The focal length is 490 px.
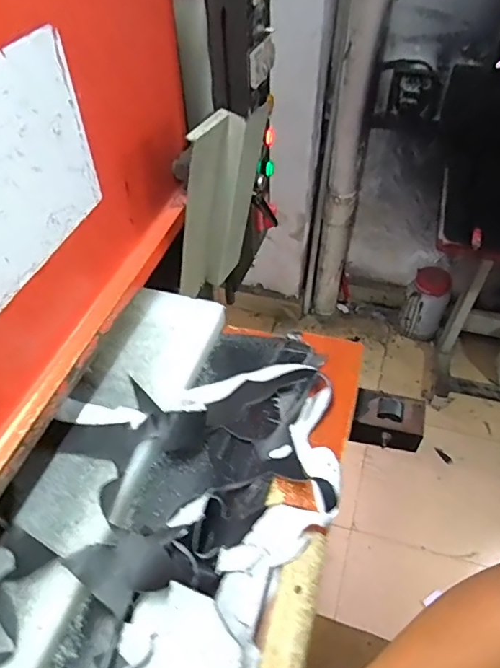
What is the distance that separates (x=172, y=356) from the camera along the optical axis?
2.196ft

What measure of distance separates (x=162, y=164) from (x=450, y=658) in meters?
0.682

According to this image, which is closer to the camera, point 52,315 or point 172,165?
point 52,315

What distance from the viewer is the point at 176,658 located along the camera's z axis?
400 mm

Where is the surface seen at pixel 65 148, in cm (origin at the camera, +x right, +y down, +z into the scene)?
(-18.3, -18.2, 52.1)

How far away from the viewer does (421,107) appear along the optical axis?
1653mm

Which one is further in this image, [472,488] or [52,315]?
[472,488]

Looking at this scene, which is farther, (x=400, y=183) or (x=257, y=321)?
(x=257, y=321)

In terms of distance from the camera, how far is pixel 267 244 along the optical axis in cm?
198.7

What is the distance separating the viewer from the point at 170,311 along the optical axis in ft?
2.385

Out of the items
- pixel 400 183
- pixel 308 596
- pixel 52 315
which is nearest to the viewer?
pixel 308 596

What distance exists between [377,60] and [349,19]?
13.6 centimetres

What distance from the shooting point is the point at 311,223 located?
1929mm

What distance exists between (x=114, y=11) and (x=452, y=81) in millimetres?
1317

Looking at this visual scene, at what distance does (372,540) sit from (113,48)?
4.594 ft

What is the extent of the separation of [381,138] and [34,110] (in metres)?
1.550

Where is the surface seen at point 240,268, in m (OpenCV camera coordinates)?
(-0.018, -0.127, 1.006)

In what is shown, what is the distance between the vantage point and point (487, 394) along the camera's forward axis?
185.5 cm

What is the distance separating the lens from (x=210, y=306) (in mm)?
734

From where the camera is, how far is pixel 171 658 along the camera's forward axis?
1.317 ft

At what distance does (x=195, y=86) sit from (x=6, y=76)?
482 millimetres

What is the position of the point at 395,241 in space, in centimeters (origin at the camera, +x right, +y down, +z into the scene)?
(60.2, -37.3, 204.7)

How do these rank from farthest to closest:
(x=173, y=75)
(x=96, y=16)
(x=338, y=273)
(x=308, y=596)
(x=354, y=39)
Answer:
(x=338, y=273) → (x=354, y=39) → (x=173, y=75) → (x=96, y=16) → (x=308, y=596)
